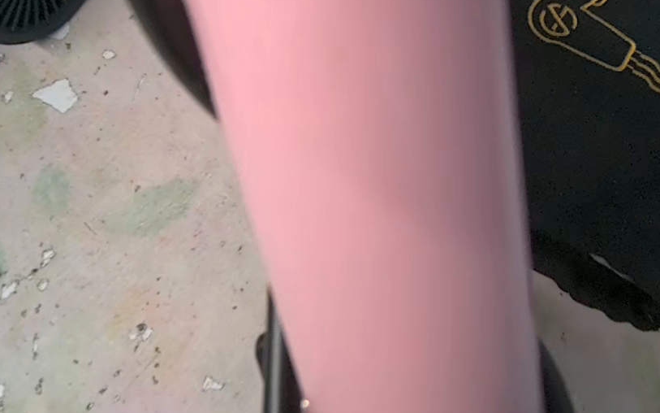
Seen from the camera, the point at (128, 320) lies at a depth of 22cm.
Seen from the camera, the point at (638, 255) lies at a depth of 21cm.
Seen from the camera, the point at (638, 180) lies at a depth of 22cm.
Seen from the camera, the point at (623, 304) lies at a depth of 21cm.
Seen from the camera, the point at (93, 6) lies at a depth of 26cm.
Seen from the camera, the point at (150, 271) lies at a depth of 23cm.
